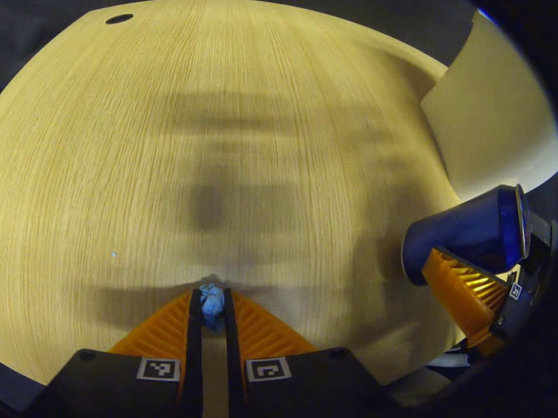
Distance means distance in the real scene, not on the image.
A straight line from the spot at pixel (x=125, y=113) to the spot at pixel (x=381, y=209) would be 0.273 m long.
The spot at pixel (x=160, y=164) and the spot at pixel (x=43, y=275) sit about 0.152 m from each other.
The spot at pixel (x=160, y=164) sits 0.170 m from the camera.
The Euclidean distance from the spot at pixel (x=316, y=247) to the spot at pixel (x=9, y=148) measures 0.344 m.
